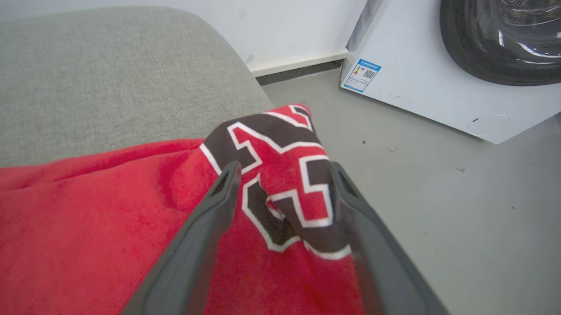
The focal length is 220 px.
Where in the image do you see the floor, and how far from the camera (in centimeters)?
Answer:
<482, 197>, 66 cm
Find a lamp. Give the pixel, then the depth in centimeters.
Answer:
no lamp in view
